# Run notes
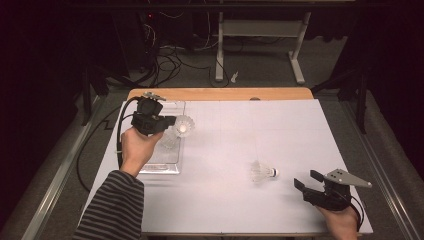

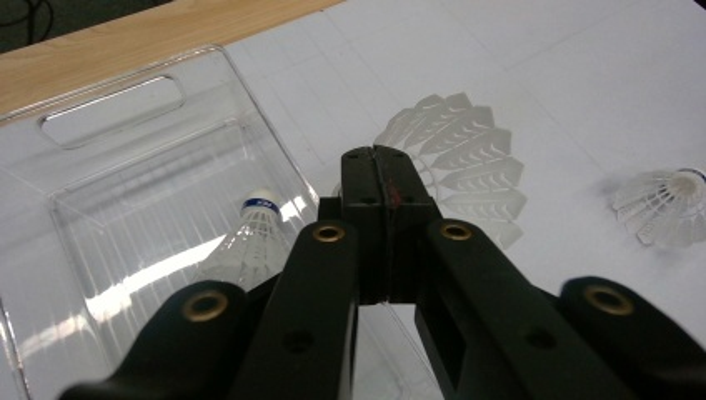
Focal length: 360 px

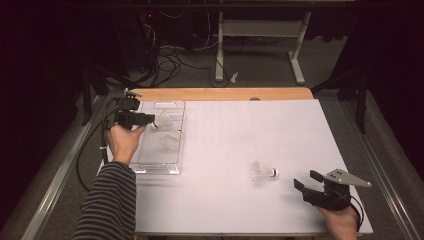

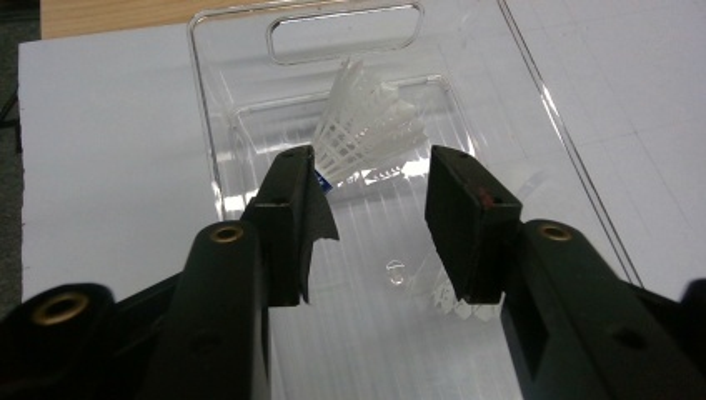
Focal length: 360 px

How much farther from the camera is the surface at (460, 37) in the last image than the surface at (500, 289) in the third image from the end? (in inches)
8.3 in.

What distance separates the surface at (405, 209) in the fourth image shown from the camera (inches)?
About 8.8 in.

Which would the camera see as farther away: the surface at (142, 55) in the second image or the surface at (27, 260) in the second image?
The surface at (142, 55) in the second image.

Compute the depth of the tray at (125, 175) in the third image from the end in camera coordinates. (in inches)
About 10.7 in.

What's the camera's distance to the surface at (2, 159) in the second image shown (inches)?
About 10.5 in.

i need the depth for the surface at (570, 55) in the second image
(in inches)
About 14.6 in.

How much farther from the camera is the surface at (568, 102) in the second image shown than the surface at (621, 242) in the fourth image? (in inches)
4.5 in.

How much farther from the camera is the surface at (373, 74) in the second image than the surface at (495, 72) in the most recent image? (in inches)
2.8 in.

